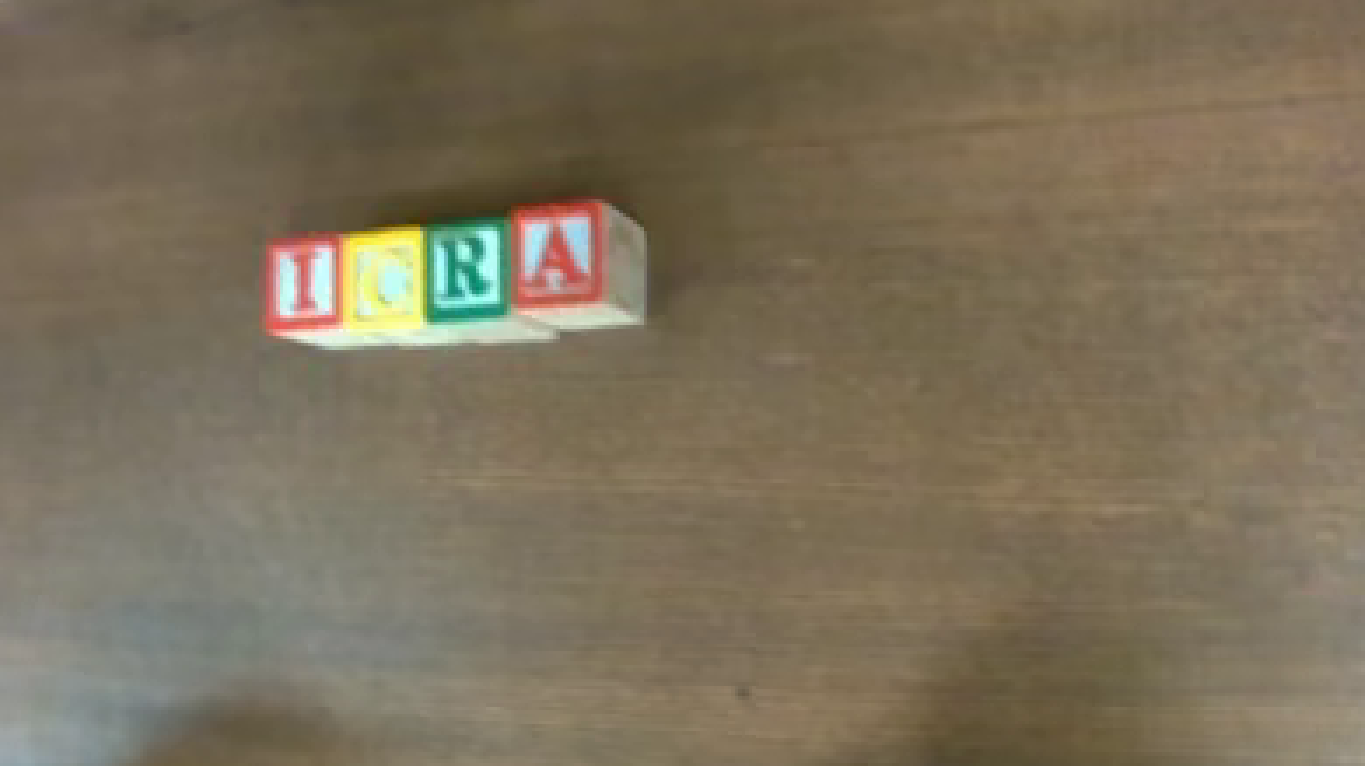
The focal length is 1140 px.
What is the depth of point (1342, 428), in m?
0.291
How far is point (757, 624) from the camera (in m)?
0.342
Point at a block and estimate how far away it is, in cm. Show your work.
Location: (582, 243)
Endpoints: (516, 265), (645, 265)
Span in pixels = 645 − 516 = 129 px
True span ≈ 3.8 cm
Distance from the camera = focal length × true span ÷ span in pixels = 1140 × 3.8 ÷ 129 = 33.6 cm
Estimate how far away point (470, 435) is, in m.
0.374
